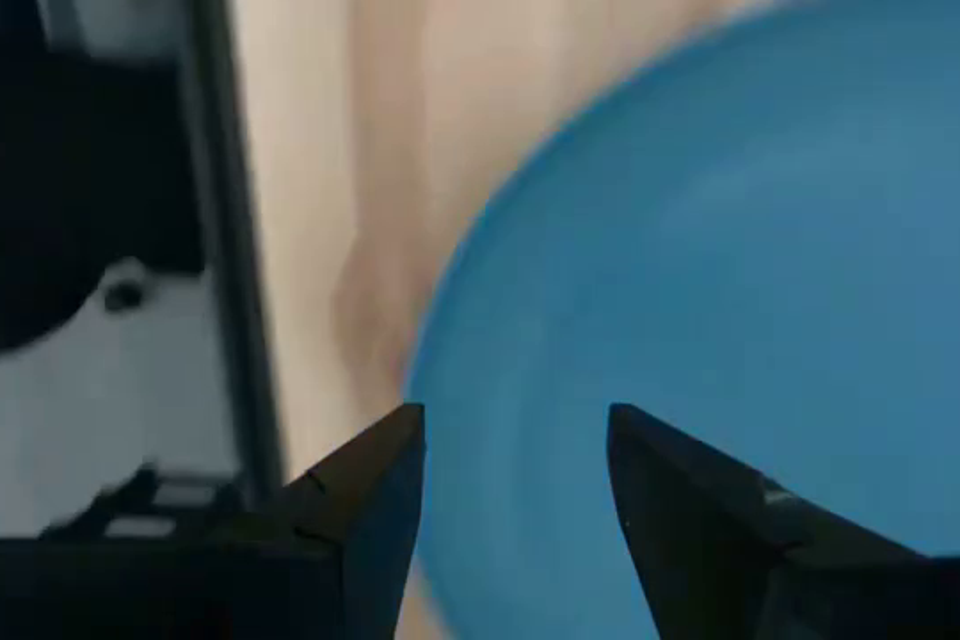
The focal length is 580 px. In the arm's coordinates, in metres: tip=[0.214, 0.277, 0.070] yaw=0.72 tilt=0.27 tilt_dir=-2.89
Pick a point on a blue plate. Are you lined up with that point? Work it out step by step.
Blue plate: pixel (742, 265)
Going straight down, the gripper lands at: (553, 331)
Offset right in the image ≈ 0.051 m
Offset up in the image ≈ 0.020 m
Image right, in the arm's axes = (cos(yaw), sin(yaw)) = (cos(0.72), sin(0.72)) = (0.752, 0.659)
Image up, in the arm's axes = (-sin(yaw), cos(yaw)) = (-0.659, 0.752)
Move = offset right × image right + offset up × image up = 0.051 × (0.752, 0.659) + 0.020 × (-0.659, 0.752) = (0.025, 0.049) m
New position = tip + move = (0.214, 0.277) + (0.025, 0.049) = (0.239, 0.326) m
Distance to move = √(0.025² + 0.049²) = 0.055 m
Lined up (within 0.02 m)? 0.055 ≥ 0.02, so no
